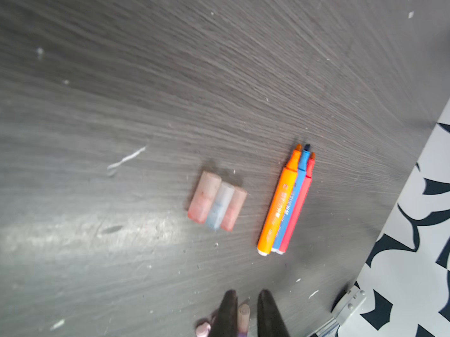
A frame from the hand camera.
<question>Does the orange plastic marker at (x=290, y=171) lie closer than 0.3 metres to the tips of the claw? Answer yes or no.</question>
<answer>yes</answer>
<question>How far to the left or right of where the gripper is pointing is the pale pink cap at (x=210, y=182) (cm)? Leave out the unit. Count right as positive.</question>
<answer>-2.6</answer>
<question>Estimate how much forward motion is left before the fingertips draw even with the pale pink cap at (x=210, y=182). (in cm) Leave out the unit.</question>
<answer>8.4</answer>
